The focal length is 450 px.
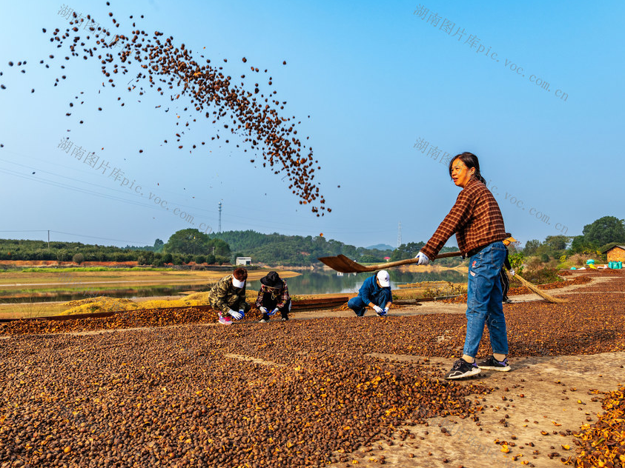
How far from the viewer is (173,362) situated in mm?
4248

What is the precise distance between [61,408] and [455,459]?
8.34 ft

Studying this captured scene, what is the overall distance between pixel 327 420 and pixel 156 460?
100 centimetres

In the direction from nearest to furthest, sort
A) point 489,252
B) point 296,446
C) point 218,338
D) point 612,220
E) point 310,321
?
1. point 296,446
2. point 489,252
3. point 218,338
4. point 310,321
5. point 612,220

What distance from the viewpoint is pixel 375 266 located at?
4.10 m

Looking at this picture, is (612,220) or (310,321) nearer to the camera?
(310,321)

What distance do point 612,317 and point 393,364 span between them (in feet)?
15.8

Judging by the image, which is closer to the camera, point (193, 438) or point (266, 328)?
point (193, 438)

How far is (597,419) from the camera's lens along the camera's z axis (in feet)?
9.23

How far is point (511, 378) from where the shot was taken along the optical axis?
12.4ft

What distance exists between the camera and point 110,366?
4155mm

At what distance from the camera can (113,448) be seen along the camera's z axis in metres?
2.52

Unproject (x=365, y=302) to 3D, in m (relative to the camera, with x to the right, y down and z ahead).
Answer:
(0.91, 1.18, 7.63)

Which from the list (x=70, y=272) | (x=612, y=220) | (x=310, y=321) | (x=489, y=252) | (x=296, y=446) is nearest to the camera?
(x=296, y=446)

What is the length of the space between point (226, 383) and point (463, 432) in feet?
5.78

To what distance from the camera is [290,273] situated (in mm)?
47313

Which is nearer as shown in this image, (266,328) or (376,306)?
(266,328)

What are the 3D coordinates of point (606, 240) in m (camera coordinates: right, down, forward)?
(42.46, 0.94, 62.88)

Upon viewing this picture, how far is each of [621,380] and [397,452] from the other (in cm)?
249

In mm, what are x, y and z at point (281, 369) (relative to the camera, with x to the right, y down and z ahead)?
(-260, 1150, 3772)

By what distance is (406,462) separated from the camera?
235 centimetres

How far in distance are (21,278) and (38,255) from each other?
785cm

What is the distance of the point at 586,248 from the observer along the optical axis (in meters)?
49.8
